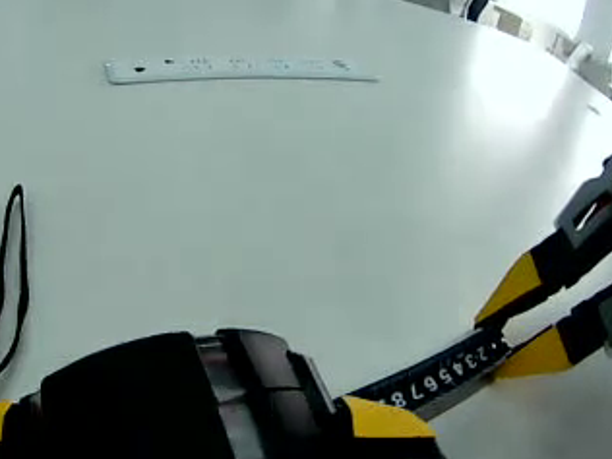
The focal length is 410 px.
depth reading for the spot at (266,225) ... 9.1 inches
depth reading for the spot at (521,281) ... 7.7 inches
depth reading for the spot at (347,295) ... 8.3 inches
depth reading for the spot at (2,378) ... 4.9 inches
depth reading for the spot at (328,179) ... 11.1 inches
depth reading for the spot at (518,320) ... 9.3 inches
